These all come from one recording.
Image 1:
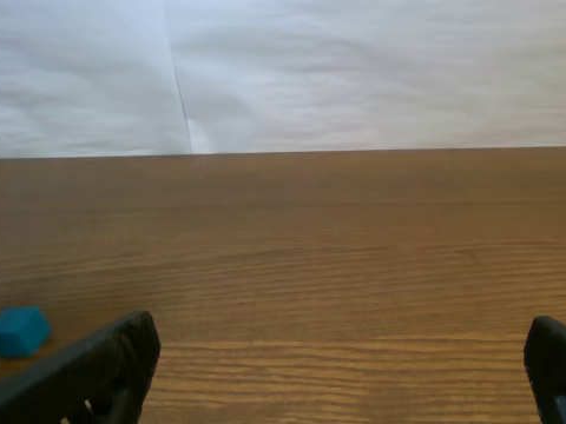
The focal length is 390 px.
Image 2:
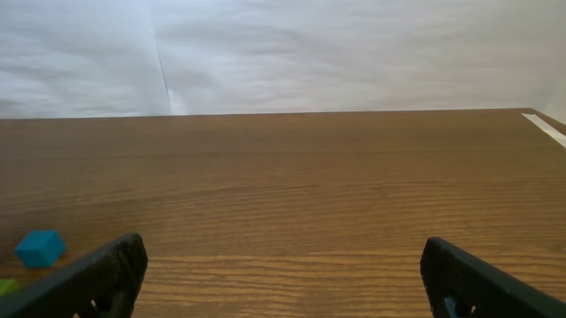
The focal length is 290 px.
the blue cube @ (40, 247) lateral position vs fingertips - 24.8 centimetres left.
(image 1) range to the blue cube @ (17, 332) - 29.1 centimetres.
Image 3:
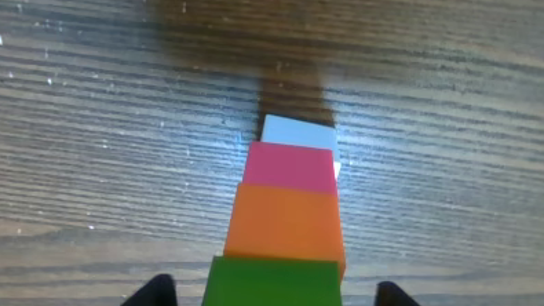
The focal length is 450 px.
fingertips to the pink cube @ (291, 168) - 3.7 centimetres.
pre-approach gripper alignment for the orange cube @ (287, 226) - 0.3 centimetres right, 1.3 centimetres up.
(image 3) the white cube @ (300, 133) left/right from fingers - 0.9 centimetres right.
